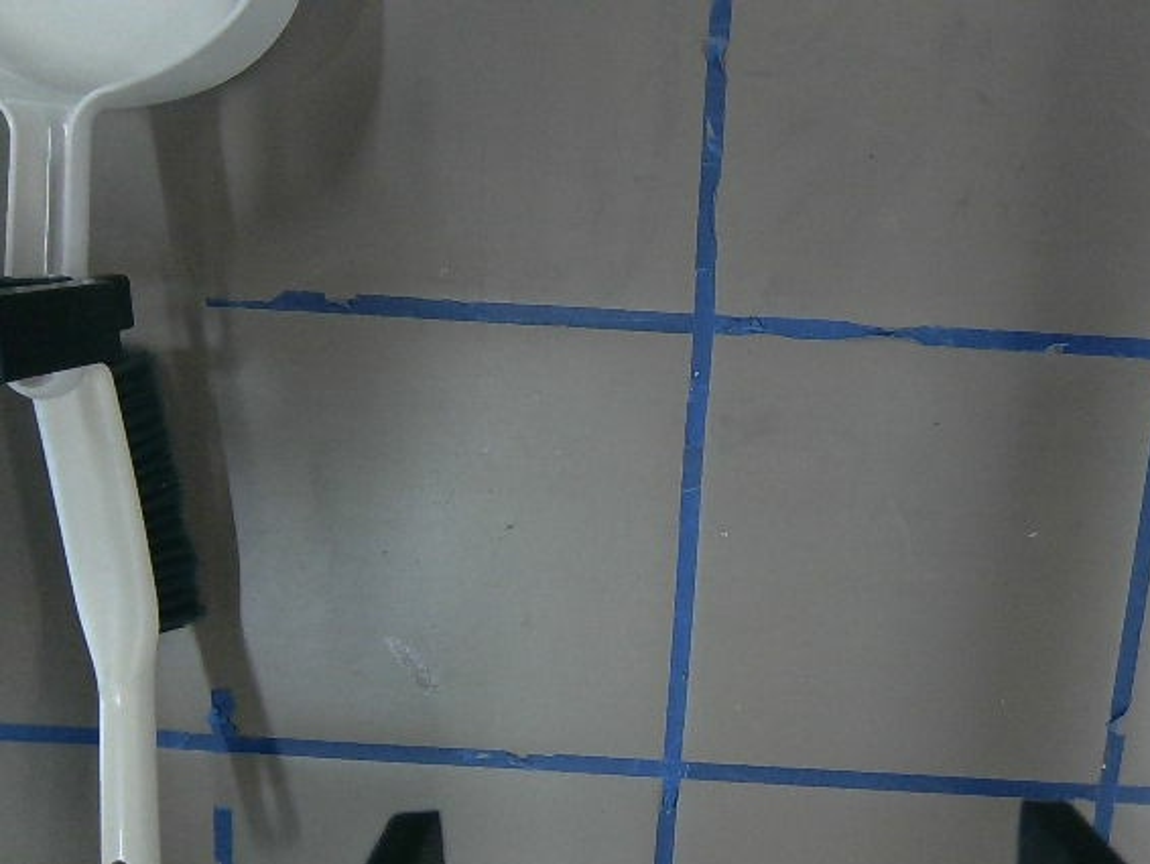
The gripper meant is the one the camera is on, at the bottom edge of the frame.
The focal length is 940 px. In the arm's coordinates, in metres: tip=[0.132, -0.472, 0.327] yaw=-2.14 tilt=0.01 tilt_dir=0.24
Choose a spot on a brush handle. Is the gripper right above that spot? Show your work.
Brush handle: pixel (88, 456)
Spot straight below the gripper: (686, 534)
Error right in the image ~ -0.273 m
Error up in the image ~ 0.051 m
Image right, in the arm's axes = (cos(yaw), sin(yaw)) = (cos(-2.14), sin(-2.14)) = (-0.539, -0.842)
Image up, in the arm's axes = (-sin(yaw), cos(yaw)) = (0.842, -0.539)
Move = error right * image right + error up * image up = -0.273 * (-0.539, -0.842) + 0.051 * (0.842, -0.539) = (0.190, 0.202) m
Goal = tip + move = (0.132, -0.472) + (0.190, 0.202) = (0.322, -0.270) m
Distance to move = sqrt(0.190**2 + 0.202**2) = 0.277 m
Lined up (within 0.02 m)? 0.277 >= 0.02, so no
